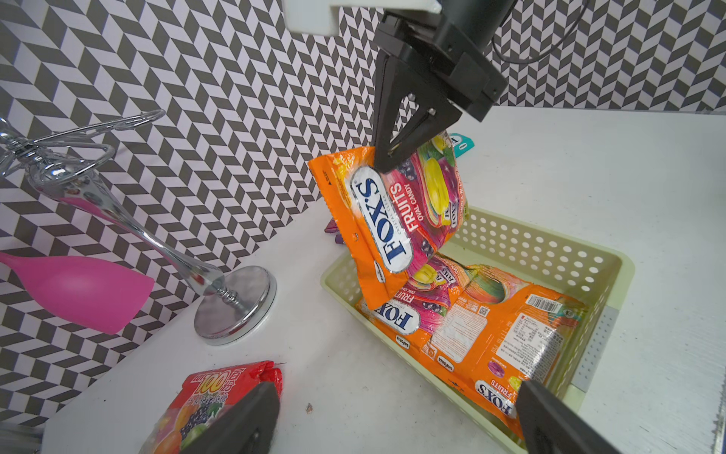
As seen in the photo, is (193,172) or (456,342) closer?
(456,342)

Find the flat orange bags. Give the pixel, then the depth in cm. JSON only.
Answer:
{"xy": [490, 333], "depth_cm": 30.7}

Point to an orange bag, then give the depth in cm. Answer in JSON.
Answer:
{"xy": [377, 220], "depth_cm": 23.5}

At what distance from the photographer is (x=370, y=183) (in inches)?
8.99

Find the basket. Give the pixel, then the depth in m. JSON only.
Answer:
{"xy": [529, 252], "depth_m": 0.322}

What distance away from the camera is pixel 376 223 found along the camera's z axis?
235 millimetres

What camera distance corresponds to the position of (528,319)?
30.7 centimetres

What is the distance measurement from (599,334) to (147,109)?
2.164 ft

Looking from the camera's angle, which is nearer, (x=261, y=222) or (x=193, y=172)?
(x=193, y=172)

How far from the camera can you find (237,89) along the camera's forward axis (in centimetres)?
49.5

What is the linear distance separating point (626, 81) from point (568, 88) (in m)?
0.111

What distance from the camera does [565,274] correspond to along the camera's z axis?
0.302 metres

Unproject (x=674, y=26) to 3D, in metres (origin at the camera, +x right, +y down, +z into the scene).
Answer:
(0.534, -0.371, 0.465)

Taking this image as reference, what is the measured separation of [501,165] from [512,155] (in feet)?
0.125

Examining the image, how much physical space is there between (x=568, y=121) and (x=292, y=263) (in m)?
0.673

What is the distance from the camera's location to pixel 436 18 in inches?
5.74

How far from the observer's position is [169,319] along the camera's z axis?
0.530 meters

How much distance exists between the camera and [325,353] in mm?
367

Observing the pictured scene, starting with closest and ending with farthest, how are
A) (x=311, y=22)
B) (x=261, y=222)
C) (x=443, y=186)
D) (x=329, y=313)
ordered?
(x=311, y=22)
(x=443, y=186)
(x=329, y=313)
(x=261, y=222)

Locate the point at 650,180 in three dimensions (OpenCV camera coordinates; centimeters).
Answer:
(42.2, -9.1, 40.0)
